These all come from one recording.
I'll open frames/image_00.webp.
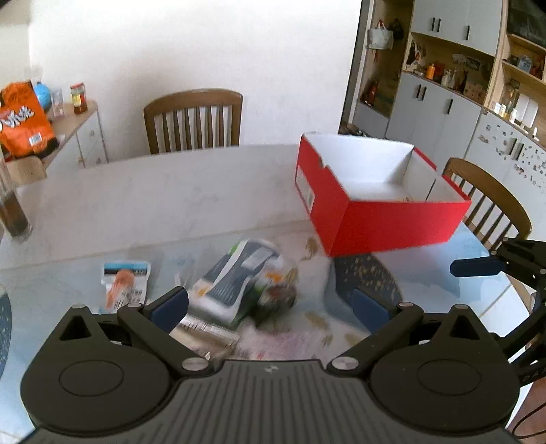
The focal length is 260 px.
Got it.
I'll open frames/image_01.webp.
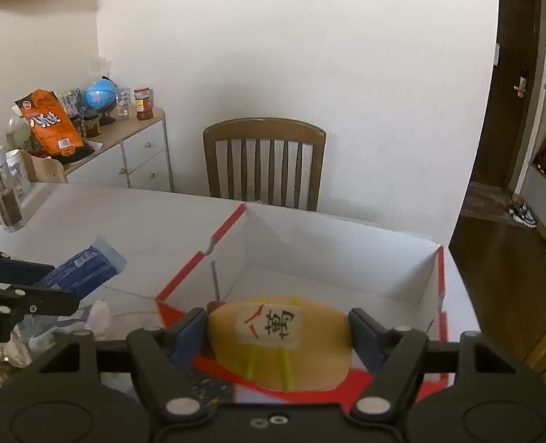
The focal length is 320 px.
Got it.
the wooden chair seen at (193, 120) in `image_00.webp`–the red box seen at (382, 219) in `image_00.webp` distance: 107cm
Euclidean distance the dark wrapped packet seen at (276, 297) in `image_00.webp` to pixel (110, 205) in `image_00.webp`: 37cm
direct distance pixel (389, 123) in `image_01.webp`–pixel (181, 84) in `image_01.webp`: 79cm
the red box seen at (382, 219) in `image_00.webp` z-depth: 34cm
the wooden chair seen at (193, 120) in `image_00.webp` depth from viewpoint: 112cm
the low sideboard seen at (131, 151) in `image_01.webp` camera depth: 105cm
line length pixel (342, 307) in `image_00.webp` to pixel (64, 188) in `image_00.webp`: 63cm
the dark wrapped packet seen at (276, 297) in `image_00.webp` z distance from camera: 31cm
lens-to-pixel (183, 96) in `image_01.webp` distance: 115cm
